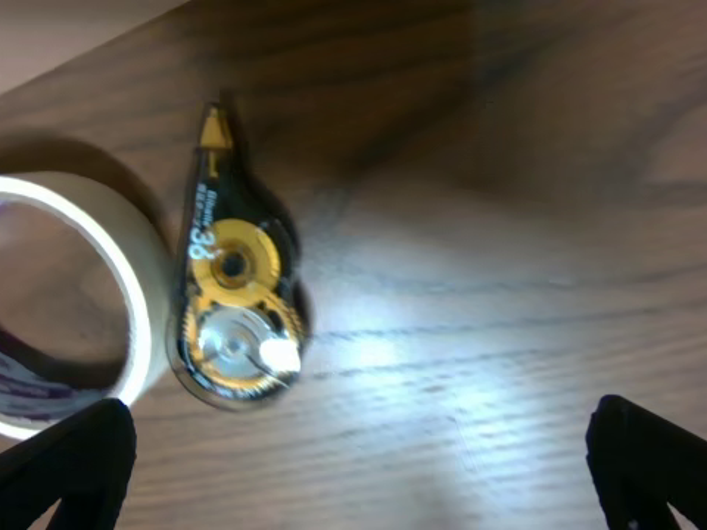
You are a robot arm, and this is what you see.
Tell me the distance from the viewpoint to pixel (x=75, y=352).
Approximately 7 in.
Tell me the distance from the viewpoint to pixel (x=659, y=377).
Approximately 6 in.
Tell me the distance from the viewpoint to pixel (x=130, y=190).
Approximately 7 in.
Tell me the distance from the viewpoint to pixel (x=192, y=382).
Approximately 7 in.
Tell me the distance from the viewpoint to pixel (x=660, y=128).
Approximately 6 in.
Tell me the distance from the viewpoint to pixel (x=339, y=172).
Approximately 6 in.
